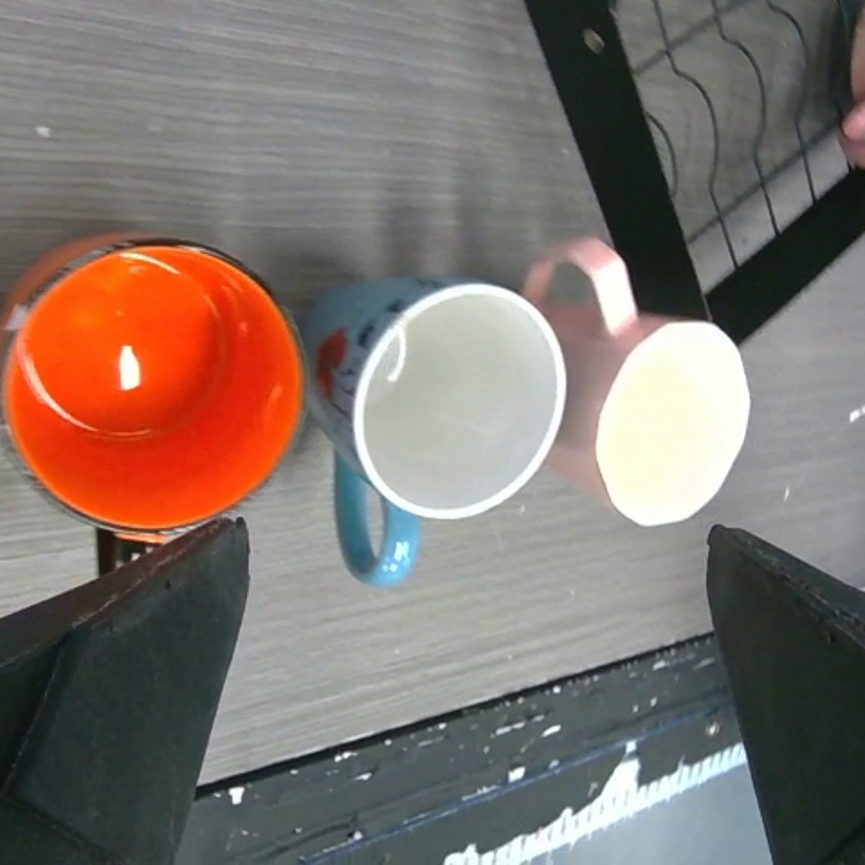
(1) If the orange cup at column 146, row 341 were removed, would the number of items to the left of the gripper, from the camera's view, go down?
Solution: Yes
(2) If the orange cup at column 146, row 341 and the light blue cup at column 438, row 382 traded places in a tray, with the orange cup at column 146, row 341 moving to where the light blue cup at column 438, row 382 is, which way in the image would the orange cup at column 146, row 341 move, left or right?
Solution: Right
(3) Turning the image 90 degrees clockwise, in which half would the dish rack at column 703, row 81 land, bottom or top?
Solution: Bottom
